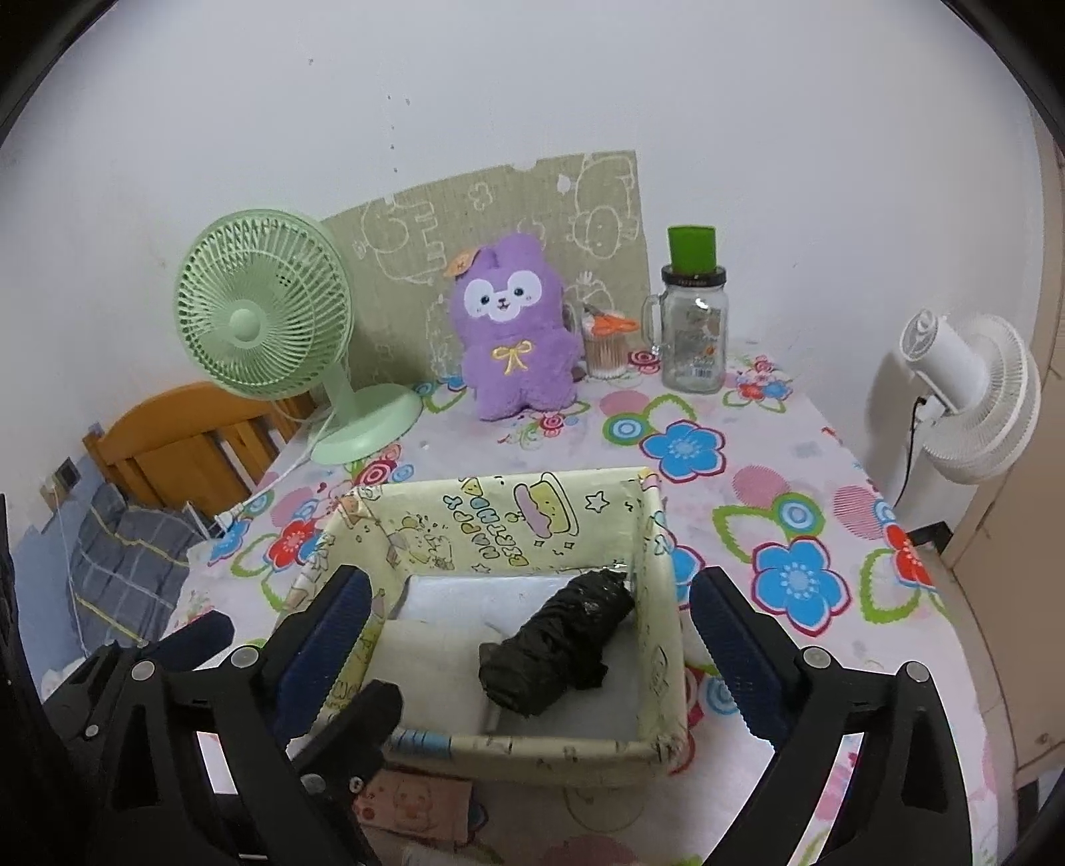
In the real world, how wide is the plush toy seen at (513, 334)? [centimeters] 12.4 cm
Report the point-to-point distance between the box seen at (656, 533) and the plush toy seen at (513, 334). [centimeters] 31.2 cm
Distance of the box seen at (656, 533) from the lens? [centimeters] 18.2 cm
